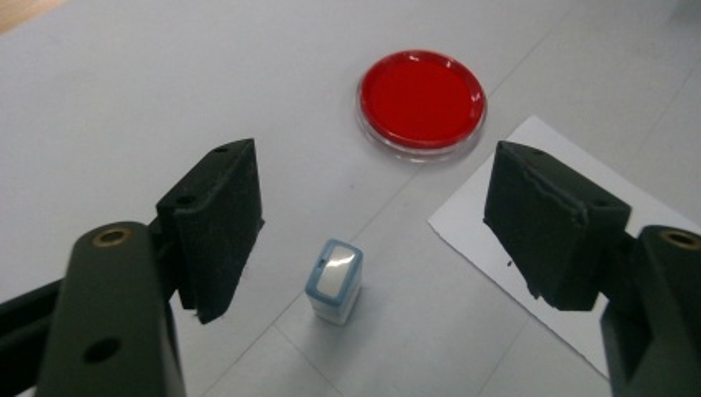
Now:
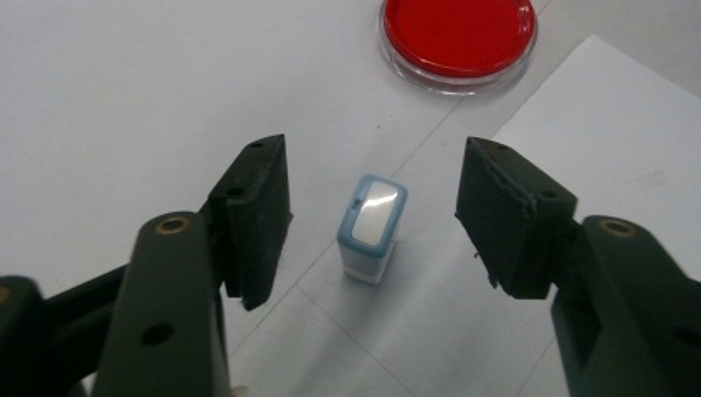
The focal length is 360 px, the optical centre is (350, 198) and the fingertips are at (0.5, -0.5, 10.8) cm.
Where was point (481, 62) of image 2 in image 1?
[440, 135]
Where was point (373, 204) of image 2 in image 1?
[334, 264]
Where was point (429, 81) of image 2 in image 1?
[395, 150]
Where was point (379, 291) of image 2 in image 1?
[345, 331]
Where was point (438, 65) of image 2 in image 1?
[403, 137]
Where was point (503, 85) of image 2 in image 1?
[458, 155]
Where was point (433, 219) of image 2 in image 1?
[395, 269]
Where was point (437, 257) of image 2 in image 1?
[395, 303]
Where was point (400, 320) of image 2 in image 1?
[362, 357]
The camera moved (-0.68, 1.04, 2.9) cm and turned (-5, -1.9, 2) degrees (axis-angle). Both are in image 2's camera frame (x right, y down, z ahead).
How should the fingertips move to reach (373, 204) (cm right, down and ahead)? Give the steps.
In image 1: (334, 264)
Lens distortion: small
With the camera's turn undone = (334, 264) rotated by (5, 1.9, -2) degrees = (348, 232)
Shift in y = 232 - 204 = 28 px
Pixels from centre = 232 - 198 = 34 px
Depth = (focal length · move down - pixels from centre · move ahead) / shift = (360 · 1.04 - 34 · 2.9) / 28 = (374.4 - 98.6) / 28 = 275.8 / 28 = 9.8 cm
Right of the camera = (x - centre x) · depth / focal length = (373 - 350) · 9.8 / 360 = 0.6 cm
Down from the camera = (y - centre y) · depth / focal length = (204 - 198) · 9.8 / 360 = 0.2 cm
Offset = (right, down, depth) - fingertips = (0.6, 0.2, 9.8) - (0.5, -0.5, 10.8) = (0.1, 0.7, -1.0) cm
Between the fingers? yes
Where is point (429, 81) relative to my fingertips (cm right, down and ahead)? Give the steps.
In image 1: (395, 150)
Lens distortion: small
With the camera's turn undone = (395, 150) rotated by (5, 1.9, -2) degrees = (406, 115)
Shift in y = 115 - 81 = 34 px
Pixels from centre = 115 - 198 = -83 px
Depth = (focal length · move down - pixels from centre · move ahead) / shift = (360 · 1.04 - (-83) · 2.9) / 34 = (374.4 - (-240.7)) / 34 = 615.1 / 34 = 18.1 cm
Right of the camera = (x - centre x) · depth / focal length = (429 - 350) · 18.1 / 360 = 4.0 cm
Down from the camera = (y - centre y) · depth / focal length = (81 - 198) · 18.1 / 360 = -5.9 cm
Offset = (right, down, depth) - fingertips = (4.0, -5.9, 18.1) - (0.5, -0.5, 10.8) = (3.5, -5.4, 7.3) cm
Between the fingers? no
